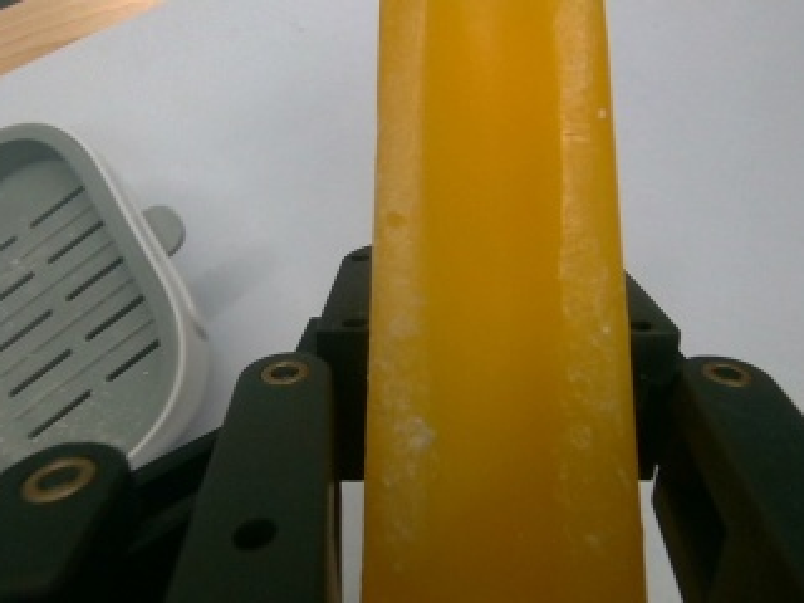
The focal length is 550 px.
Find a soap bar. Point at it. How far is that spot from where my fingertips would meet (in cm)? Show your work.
Where the fingertips would meet: pixel (464, 278), depth ≈ 10.8 cm
Soap bar: pixel (503, 491), depth ≈ 6.8 cm
Forward = object depth - fingertip depth = 6.8 - 10.8 = -4.0 cm
Right of the fingertips ≈ 0.3 cm
Down from the fingertips ≈ 2.8 cm
Distance = sqrt(forward^2 + right^2 + down^2) = sqrt((-4.0)^2 + 0.3^2 + 2.8^2) = 4.9 cm
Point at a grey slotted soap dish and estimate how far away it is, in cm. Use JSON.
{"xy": [56, 347], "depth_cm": 17.8}
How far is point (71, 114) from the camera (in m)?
0.244
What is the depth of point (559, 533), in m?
0.067
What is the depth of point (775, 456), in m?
0.062
